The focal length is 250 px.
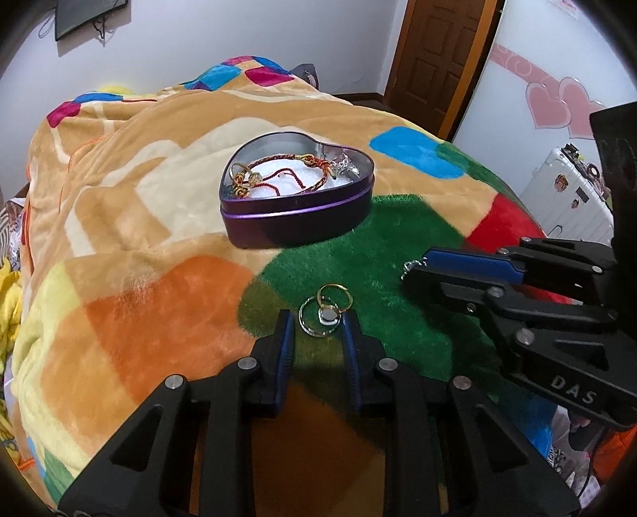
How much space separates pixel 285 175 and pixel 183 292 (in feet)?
0.32

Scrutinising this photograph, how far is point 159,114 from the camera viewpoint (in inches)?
8.12

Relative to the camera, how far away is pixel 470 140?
0.92m

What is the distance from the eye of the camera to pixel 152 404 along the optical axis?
0.169 feet

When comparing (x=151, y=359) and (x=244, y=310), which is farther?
(x=244, y=310)

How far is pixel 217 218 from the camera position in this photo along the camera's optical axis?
157 mm

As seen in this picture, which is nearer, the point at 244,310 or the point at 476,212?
the point at 244,310

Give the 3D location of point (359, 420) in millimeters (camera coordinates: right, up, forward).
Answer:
(17, -70, 86)

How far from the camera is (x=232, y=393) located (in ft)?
0.20

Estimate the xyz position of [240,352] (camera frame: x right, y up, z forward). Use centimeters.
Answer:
(-3.2, -3.9, 9.1)

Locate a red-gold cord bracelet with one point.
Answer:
(287, 175)

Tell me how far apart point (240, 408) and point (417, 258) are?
0.13 metres

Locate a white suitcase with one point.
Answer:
[569,199]

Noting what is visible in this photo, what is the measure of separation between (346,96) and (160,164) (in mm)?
2028

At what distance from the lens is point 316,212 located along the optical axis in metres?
0.13

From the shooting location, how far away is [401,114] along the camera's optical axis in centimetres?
178.2

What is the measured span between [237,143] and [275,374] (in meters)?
0.21

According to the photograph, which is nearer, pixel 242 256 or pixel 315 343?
pixel 315 343

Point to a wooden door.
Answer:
(442,52)

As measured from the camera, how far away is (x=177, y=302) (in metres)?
0.11

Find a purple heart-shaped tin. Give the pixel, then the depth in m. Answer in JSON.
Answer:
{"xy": [299, 223], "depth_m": 0.135}

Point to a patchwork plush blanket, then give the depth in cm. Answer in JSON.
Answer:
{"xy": [120, 223], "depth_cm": 14.2}
